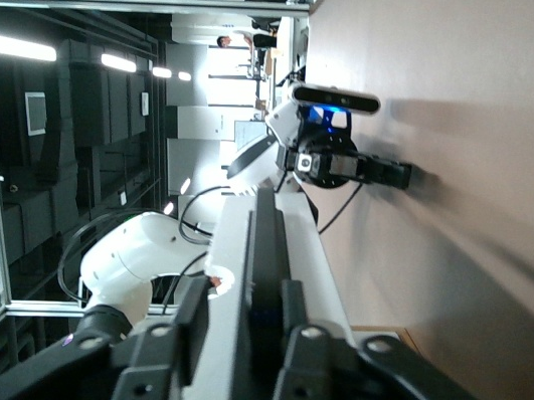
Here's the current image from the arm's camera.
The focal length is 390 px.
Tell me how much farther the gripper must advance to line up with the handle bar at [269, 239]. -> 0.03 metres
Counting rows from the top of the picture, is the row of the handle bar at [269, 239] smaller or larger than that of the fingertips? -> smaller
